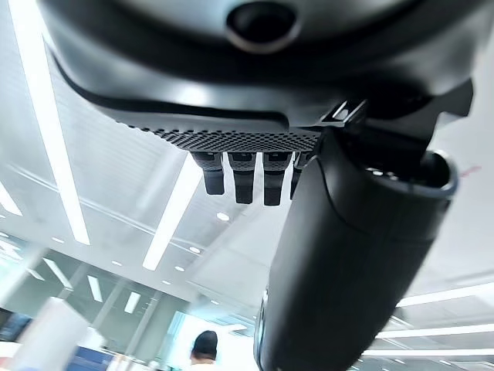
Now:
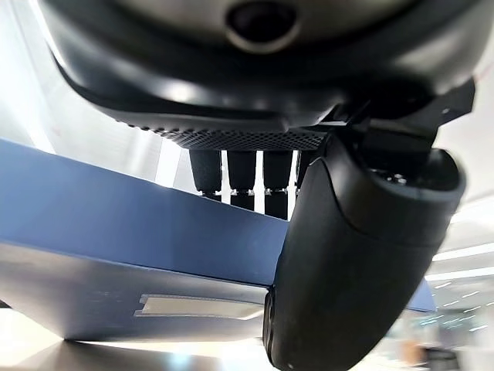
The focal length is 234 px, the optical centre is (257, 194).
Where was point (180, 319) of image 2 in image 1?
out of view
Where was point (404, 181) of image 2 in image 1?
on the gripper
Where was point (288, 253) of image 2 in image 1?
on the gripper
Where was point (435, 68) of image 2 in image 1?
on the gripper
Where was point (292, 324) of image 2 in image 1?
on the gripper
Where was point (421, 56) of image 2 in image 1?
on the gripper
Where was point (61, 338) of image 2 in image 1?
out of view
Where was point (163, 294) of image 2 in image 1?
out of view
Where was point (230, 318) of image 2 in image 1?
out of view
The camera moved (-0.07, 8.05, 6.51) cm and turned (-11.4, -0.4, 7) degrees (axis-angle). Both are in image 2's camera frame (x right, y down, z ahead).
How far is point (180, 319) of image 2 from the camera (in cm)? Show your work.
Match in image 1: out of view, so can't triangulate
Depth by eye ≈ 15.1 cm
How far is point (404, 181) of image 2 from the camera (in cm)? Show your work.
Match in image 1: it moves with the camera, so can't triangulate
Depth by eye ≈ 5.4 cm
